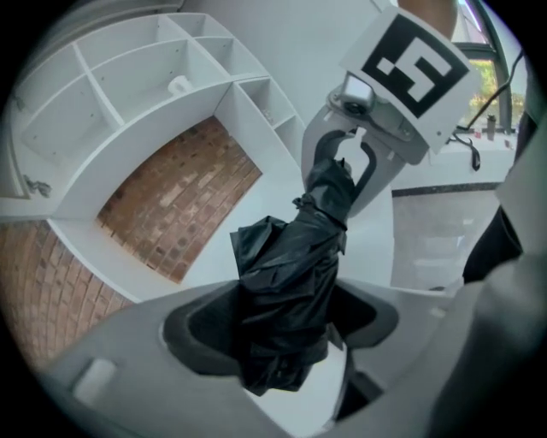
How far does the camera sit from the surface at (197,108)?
35.3 centimeters
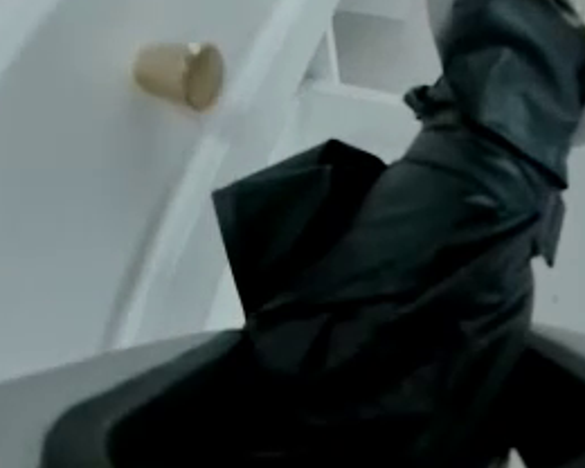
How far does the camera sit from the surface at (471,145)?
10.3 centimeters
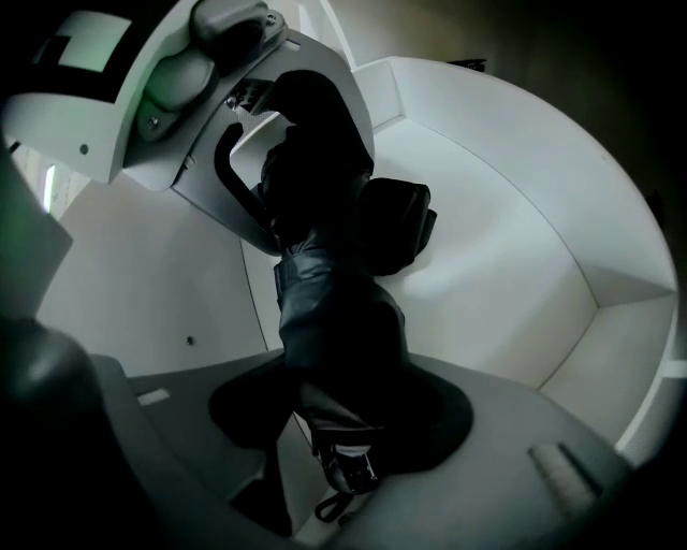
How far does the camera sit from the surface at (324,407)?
7.2 centimeters
